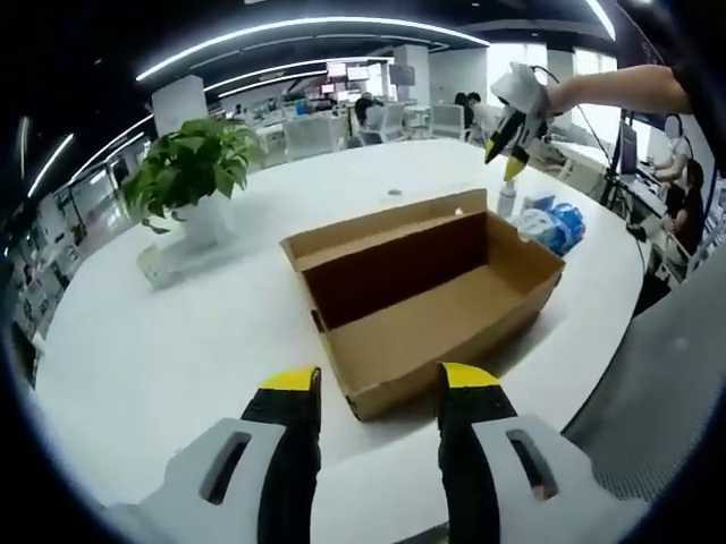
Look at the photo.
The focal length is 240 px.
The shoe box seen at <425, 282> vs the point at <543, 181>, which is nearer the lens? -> the shoe box seen at <425, 282>
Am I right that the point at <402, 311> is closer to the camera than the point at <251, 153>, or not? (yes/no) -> yes
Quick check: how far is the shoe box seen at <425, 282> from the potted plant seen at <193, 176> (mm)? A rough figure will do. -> about 474 millimeters
